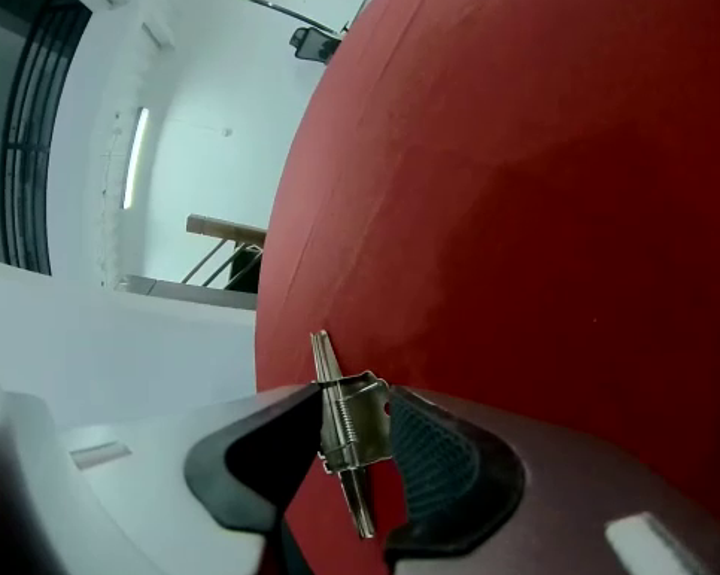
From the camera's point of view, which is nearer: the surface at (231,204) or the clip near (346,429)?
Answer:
The clip near (346,429), I think.
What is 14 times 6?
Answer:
84
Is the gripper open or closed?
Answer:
The gripper is partly open, with the metal clip between its fingers.
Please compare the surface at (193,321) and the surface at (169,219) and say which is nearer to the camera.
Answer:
That would be the surface at (193,321).
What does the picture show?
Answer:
A gripper with dark fingertips is at a metal spring clip against a large red surface, with a white-walled room in the background.
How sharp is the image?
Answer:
The image is somewhat soft, with the gripper's nearest parts looking blurry.
